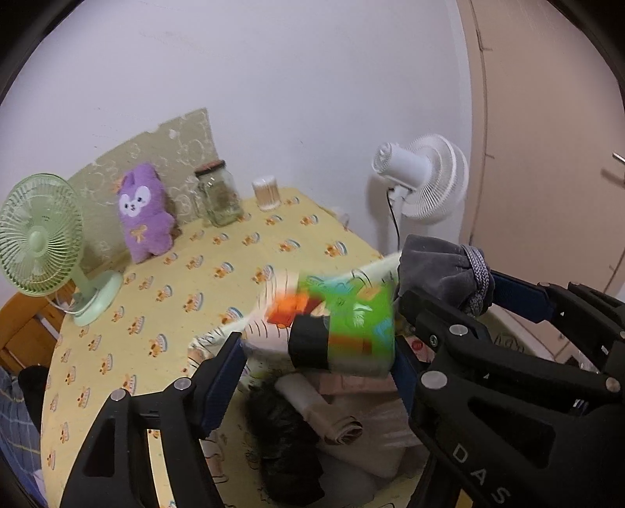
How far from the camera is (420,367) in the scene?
7.8 centimetres

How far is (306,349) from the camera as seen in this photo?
102 millimetres

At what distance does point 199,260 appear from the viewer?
41.6 centimetres

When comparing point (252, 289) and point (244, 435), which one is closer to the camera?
point (244, 435)

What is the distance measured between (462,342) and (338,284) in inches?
2.79

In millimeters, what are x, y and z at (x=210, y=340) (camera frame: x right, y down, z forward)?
(-72, 46, 149)

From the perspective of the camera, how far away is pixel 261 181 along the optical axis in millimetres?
495

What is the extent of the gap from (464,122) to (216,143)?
98.5 cm

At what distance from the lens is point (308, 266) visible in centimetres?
35.2

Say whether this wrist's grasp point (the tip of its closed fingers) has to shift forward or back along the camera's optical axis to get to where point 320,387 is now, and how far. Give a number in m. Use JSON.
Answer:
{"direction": "forward", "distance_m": 0.051}

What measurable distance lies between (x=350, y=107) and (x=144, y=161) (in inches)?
22.98

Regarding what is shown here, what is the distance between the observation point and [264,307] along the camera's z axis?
0.115 m

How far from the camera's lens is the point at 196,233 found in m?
0.513

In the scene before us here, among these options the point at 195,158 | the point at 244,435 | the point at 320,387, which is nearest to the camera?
the point at 244,435

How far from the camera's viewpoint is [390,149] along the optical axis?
1.771 ft

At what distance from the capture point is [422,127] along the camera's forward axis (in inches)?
28.15

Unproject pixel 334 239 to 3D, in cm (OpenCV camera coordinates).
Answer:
(3.1, -5.5, 39.6)

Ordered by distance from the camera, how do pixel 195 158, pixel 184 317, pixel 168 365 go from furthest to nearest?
pixel 195 158 > pixel 184 317 > pixel 168 365

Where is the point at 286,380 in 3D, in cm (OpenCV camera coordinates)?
(-2.4, 8.8, 18.4)

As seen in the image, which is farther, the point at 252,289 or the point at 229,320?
the point at 252,289

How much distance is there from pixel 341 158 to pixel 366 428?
702mm

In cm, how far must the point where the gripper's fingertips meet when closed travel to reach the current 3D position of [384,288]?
4.6

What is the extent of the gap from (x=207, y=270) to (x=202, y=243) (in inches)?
4.39

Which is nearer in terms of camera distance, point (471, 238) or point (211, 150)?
point (211, 150)

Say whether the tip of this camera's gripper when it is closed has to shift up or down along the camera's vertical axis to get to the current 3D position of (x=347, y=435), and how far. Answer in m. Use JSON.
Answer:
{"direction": "down", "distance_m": 0.066}

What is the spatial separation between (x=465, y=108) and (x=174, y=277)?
46.94 inches

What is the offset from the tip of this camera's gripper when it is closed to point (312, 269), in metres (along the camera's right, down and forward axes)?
(-0.003, -0.041, 0.214)
